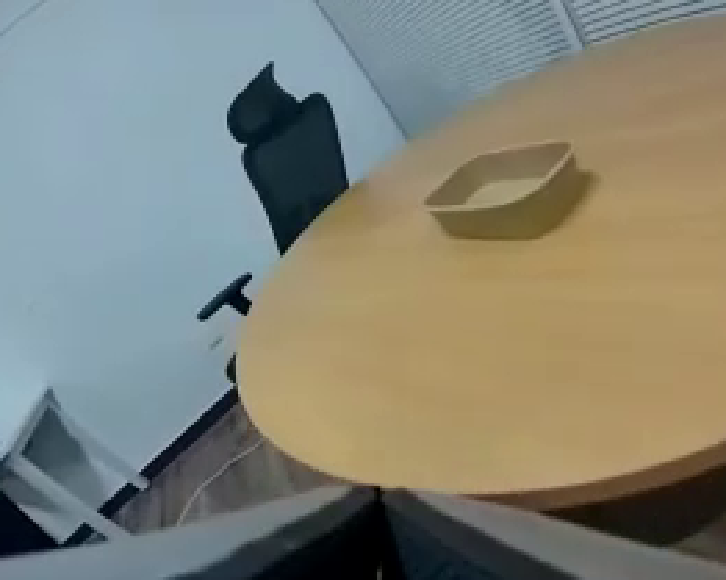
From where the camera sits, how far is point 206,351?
2.114 m

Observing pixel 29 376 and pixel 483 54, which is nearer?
pixel 483 54

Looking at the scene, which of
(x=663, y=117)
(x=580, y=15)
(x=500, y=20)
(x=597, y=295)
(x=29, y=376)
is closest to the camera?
(x=597, y=295)

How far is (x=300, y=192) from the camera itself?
1450 millimetres

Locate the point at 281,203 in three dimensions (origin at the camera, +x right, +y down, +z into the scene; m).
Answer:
(-0.308, -0.324, 1.548)

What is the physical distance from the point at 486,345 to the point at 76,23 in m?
2.267

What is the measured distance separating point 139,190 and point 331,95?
1.024 metres

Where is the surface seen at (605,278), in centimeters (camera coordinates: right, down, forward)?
(18.6, -0.8, 29.6)

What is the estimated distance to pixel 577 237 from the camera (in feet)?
1.169

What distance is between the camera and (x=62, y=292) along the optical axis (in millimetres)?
1824

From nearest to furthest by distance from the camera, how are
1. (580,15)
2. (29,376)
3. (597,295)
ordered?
(597,295)
(580,15)
(29,376)

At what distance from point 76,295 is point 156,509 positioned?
116.5 cm

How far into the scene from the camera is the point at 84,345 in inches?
75.27

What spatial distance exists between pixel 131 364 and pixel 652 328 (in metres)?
2.282

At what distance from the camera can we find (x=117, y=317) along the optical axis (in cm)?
193.7

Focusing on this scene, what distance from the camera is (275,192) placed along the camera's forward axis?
154.3 centimetres

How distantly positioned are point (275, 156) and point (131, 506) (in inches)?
81.20

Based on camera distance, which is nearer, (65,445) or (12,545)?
(12,545)

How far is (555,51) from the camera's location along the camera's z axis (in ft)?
3.480

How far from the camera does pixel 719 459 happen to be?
164 mm

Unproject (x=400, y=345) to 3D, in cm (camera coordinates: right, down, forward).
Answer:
(3.5, 5.3, 39.4)

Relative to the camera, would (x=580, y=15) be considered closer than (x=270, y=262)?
Yes

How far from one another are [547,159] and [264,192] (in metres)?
1.299
